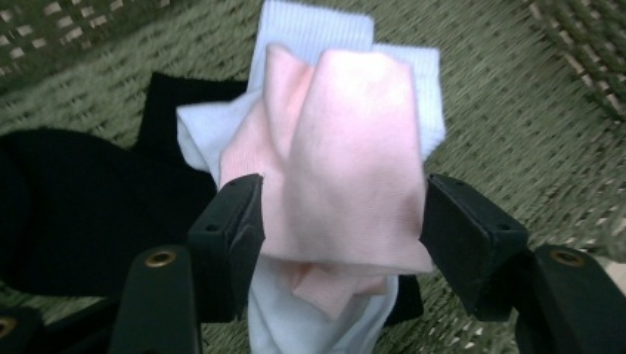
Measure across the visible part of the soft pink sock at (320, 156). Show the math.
True span ~ 9.9 cm
Edges: (313, 68), (333, 318)
Apparent span = sqrt((333 - 313)**2 + (318 - 68)**2) = 251 px
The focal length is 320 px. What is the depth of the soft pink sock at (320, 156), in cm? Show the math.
Distance from the camera = focal length * true span / apparent span = 320 * 9.9 / 251 = 12.6 cm
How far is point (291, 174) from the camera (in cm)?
12.4
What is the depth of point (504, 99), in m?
0.226
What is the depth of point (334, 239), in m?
0.116
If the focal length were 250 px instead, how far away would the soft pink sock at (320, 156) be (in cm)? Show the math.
Distance from the camera = focal length * true span / apparent span = 250 * 9.9 / 251 = 9.9 cm
